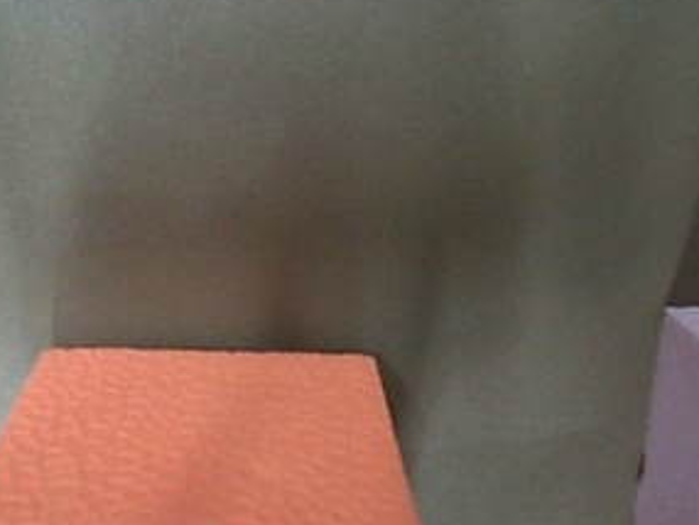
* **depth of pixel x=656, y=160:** 0.174 metres
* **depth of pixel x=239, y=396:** 0.148 metres
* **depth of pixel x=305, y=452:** 0.133 metres
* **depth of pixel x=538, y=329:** 0.180 metres
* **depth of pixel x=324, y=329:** 0.175 metres
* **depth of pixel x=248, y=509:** 0.118 metres
